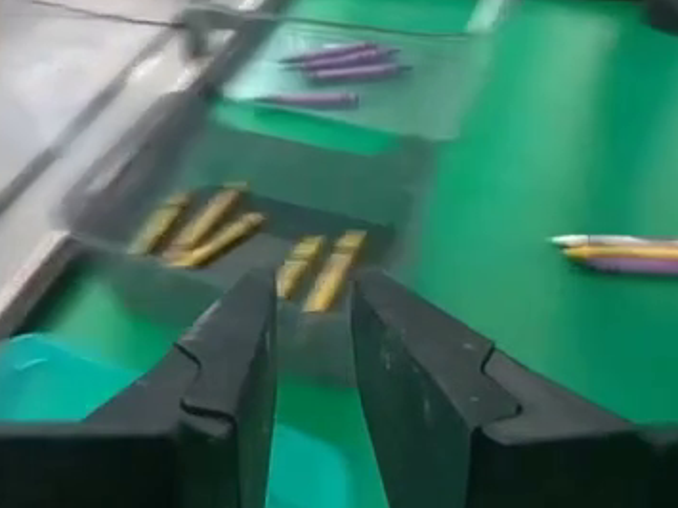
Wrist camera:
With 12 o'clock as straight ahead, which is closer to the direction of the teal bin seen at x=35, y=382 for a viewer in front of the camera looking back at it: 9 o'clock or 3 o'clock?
3 o'clock
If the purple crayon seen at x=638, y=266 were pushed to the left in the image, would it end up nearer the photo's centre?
Yes
